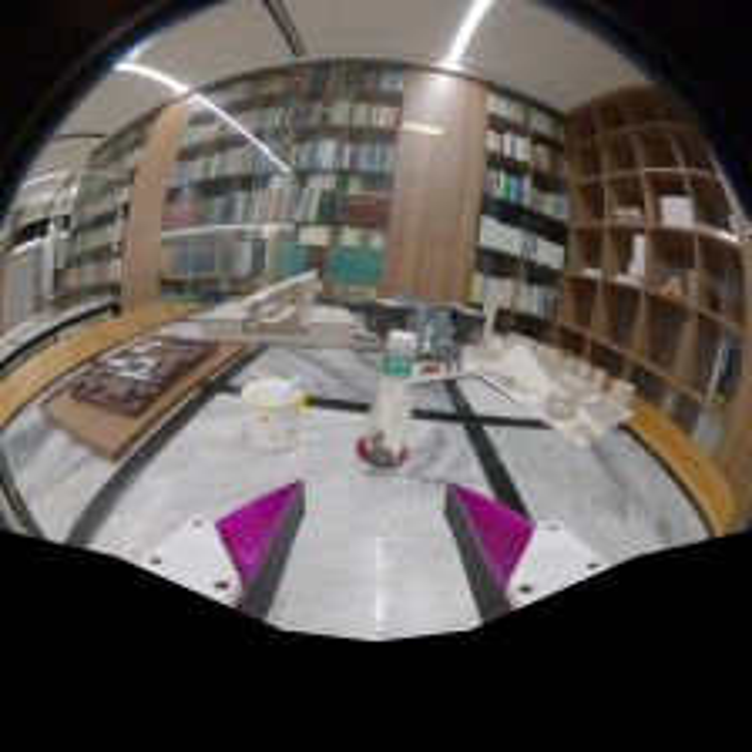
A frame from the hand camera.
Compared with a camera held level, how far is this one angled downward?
22 deg
